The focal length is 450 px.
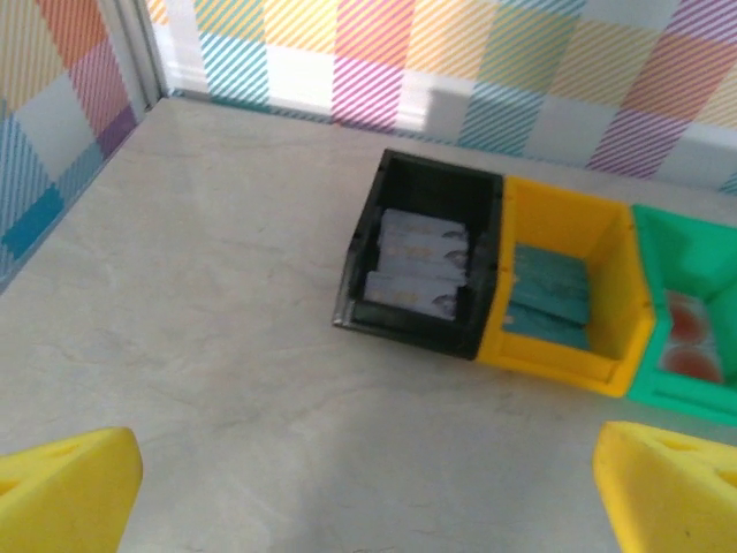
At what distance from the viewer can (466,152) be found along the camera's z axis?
585mm

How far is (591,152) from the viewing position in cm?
58.6

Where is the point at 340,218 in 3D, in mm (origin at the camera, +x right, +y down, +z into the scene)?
(-23, -65, 492)

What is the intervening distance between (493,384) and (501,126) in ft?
1.164

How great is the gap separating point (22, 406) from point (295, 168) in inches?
13.76

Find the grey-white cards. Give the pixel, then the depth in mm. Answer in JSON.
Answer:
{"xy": [417, 267], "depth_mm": 442}

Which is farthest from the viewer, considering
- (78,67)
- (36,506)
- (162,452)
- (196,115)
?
(196,115)

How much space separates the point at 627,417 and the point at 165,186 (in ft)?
1.667

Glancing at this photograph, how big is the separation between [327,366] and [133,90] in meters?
0.480

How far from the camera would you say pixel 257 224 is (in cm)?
47.6

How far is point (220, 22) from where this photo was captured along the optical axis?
0.549 metres

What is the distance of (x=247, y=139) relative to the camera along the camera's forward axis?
0.563m

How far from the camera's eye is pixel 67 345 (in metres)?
0.372

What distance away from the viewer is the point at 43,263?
1.383 feet

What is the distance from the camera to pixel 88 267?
16.63 inches

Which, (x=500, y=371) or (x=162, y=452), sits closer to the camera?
(x=162, y=452)

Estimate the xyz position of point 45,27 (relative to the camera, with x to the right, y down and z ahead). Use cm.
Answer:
(-31.6, -25.0, 44.7)

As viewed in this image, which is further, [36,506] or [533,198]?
[533,198]
